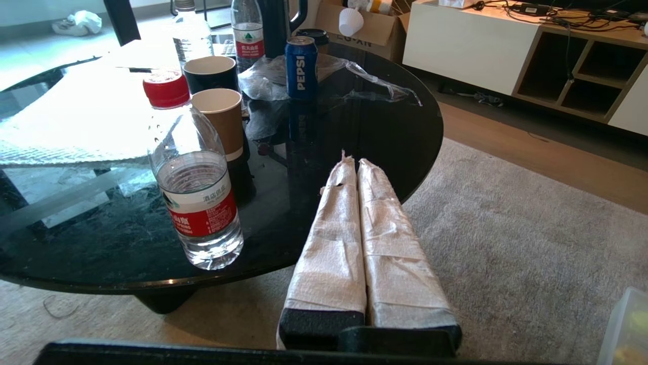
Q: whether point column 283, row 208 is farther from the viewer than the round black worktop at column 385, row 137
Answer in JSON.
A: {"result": false}
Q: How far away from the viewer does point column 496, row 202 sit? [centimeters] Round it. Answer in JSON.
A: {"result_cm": 107}
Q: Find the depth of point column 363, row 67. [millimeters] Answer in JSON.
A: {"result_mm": 817}
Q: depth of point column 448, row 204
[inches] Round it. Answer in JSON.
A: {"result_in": 42}
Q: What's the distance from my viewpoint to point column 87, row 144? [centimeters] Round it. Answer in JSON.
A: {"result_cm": 52}
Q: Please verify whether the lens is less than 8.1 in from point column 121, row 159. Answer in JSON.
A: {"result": false}
